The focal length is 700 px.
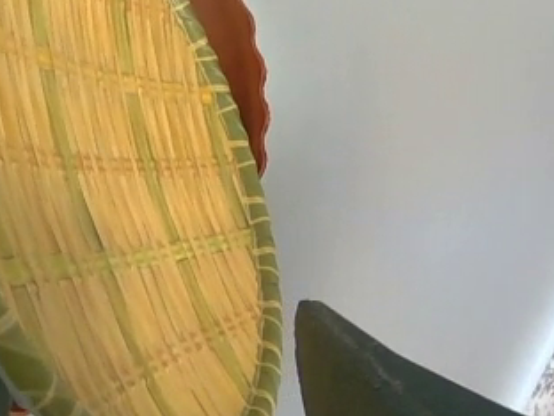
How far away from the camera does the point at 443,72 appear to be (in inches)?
10.01

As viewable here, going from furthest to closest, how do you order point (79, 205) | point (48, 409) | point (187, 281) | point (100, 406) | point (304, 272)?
point (304, 272) → point (187, 281) → point (79, 205) → point (100, 406) → point (48, 409)

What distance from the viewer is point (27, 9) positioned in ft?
0.503

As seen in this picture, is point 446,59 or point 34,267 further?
point 446,59

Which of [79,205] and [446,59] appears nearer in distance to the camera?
[79,205]

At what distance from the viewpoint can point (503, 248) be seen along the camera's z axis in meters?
0.242

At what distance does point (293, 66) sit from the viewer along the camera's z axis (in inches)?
11.27

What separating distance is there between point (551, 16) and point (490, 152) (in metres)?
0.046

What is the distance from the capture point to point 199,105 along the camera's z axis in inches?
8.65

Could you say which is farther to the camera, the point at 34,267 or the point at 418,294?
the point at 418,294

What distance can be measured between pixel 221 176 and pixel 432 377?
0.421 feet

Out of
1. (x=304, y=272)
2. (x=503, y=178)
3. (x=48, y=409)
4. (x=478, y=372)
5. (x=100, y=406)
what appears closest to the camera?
(x=48, y=409)

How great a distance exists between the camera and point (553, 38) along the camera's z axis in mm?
231

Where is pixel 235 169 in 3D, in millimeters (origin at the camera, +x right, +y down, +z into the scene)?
(-14, -12, 227)

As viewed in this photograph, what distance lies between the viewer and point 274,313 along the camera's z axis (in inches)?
8.38

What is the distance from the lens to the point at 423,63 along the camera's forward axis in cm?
25.7

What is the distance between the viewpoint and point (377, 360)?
4.31 inches

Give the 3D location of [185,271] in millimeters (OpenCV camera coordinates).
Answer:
(-25, 17, 188)

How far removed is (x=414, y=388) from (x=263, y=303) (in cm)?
11.7

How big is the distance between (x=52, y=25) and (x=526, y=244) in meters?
0.164

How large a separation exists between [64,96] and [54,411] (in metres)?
0.082

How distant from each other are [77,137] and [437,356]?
138 millimetres

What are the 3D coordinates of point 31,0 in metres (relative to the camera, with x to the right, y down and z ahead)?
(-0.056, -0.048, 0.155)
